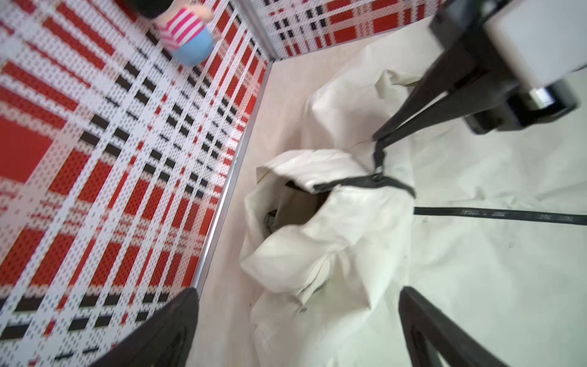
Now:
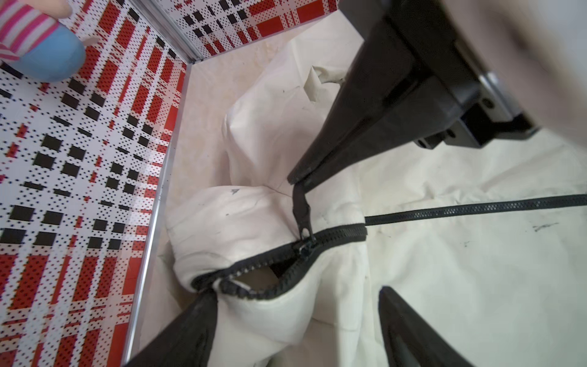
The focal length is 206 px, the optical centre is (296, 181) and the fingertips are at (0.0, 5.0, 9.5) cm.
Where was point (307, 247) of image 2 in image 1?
[377, 178]
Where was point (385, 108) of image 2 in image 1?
[453, 91]
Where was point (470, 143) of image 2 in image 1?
[515, 126]
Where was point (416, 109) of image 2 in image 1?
[474, 94]
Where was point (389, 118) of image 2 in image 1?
[455, 97]
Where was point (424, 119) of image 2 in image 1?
[479, 100]
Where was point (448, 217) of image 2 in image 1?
[496, 219]
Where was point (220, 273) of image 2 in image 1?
[324, 185]
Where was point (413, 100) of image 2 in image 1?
[471, 87]
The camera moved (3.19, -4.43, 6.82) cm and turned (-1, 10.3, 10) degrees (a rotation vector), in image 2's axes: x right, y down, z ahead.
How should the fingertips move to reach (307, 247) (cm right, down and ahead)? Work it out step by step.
Same point in image 1: (377, 178)
Lens distortion: small
With the camera's turn undone = (377, 178) rotated by (1, -10.3, -10) degrees = (335, 164)
Parallax in y = 164 - 247 = -83 px
Pixels from centre = 164 - 181 = -17 px
Depth = (focal length * move down - pixels from centre * move ahead) / parallax = (206 * (-4.43) - (-17) * 6.82) / (-83) = (-912.58 - (-115.94)) / (-83) = -796.64 / (-83) = 9.6 cm
Right of the camera: about 0.5 cm
Down from the camera: about 2.9 cm
From the fingertips = (right, down, depth) - fingertips = (0.5, 2.9, 9.6) - (0.0, 5.0, 9.5) = (0.5, -2.1, 0.1) cm
Would the fingertips close on that exact spot? no
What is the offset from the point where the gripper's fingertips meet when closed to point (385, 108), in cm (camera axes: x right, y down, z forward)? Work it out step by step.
Same point in image 1: (453, 91)
Lens distortion: small, but non-square pixels can throw off triangulation
Depth: about 8.7 cm
Right of the camera: about 3.7 cm
Down from the camera: about -2.9 cm
From the fingertips = (right, down, depth) - fingertips = (3.7, -2.9, 8.7) - (0.0, 5.0, 9.5) = (3.7, -7.9, -0.8) cm
Would the fingertips close on that exact spot? no
